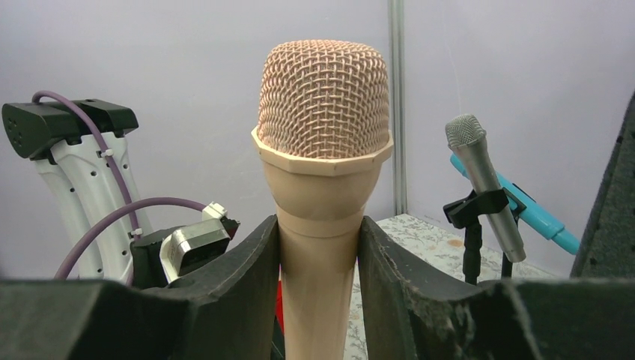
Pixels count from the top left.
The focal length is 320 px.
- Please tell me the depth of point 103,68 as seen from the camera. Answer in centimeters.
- roughly 65.5 centimeters
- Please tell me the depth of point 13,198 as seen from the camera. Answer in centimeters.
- roughly 62.8 centimeters
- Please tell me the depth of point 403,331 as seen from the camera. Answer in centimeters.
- roughly 6.4 centimeters
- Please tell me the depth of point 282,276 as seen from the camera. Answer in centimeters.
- roughly 14.1 centimeters
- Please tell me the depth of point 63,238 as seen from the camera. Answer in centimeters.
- roughly 67.9 centimeters
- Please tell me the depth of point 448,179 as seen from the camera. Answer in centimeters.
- roughly 87.3 centimeters
